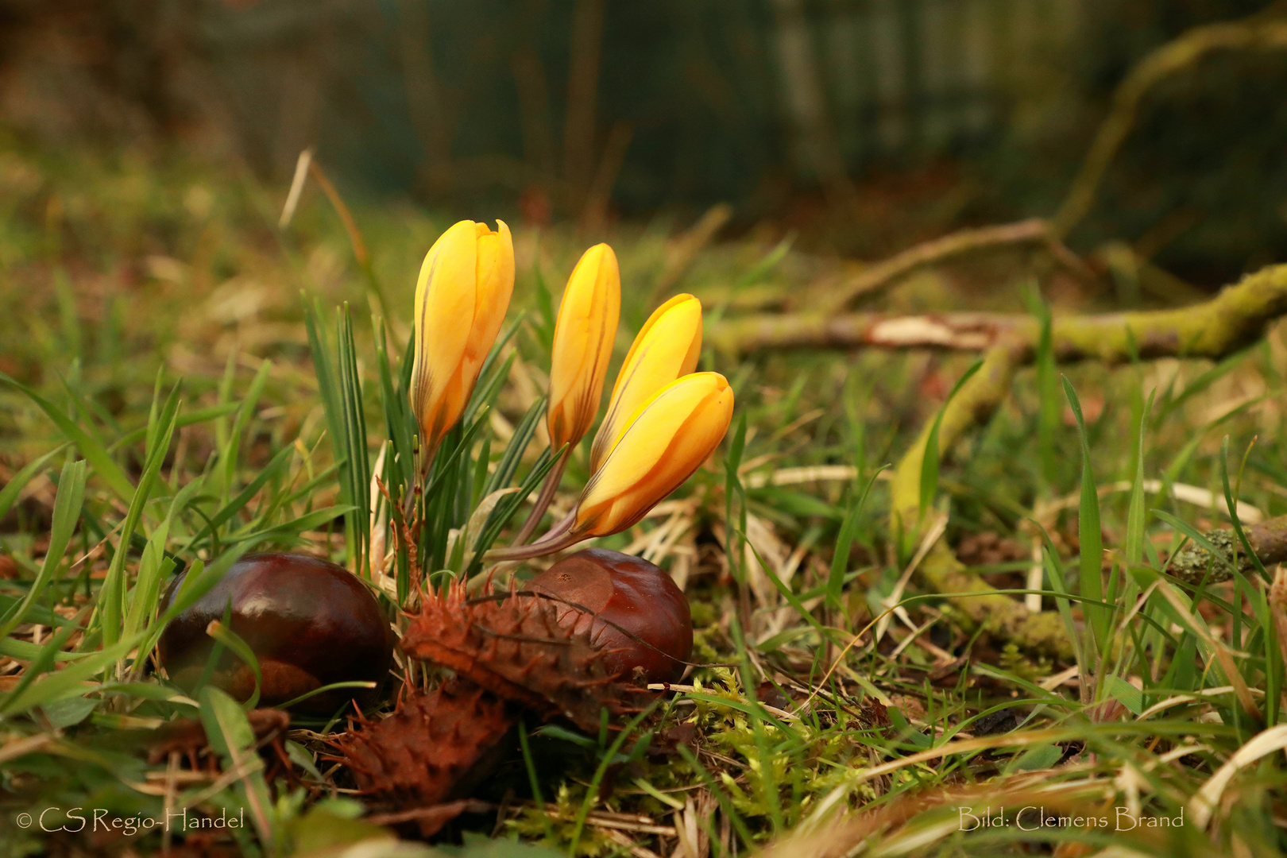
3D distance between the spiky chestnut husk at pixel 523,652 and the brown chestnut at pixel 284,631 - 3.6 cm
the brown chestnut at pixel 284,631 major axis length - 3.3 cm
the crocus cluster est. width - 5.1 cm
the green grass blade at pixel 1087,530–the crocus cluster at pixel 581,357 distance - 8.6 cm
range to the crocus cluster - 16.2 cm
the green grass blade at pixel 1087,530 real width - 0.3 cm
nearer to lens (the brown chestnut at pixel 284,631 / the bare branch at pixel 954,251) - the brown chestnut
